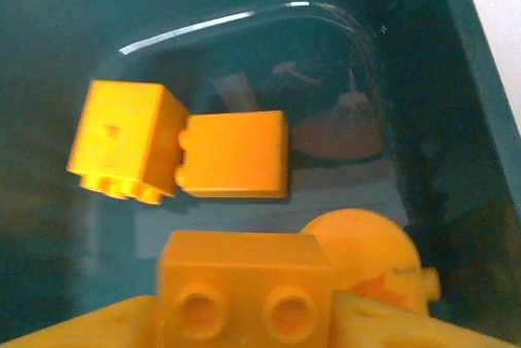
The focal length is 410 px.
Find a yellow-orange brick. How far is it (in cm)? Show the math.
Location: (243, 321)
Edge pixels: (160, 319), (330, 319)
Size in pixels = 330 - 160 = 170 px
Actual size: about 3.3 cm
Depth = focal length * actual size / size in pixels = 410 * 3.3 / 170 = 8.0 cm
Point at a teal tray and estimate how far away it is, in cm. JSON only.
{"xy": [24, 98], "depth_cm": 16.4}
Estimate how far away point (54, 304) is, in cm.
16.1
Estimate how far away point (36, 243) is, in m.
0.159
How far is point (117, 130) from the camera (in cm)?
15.5
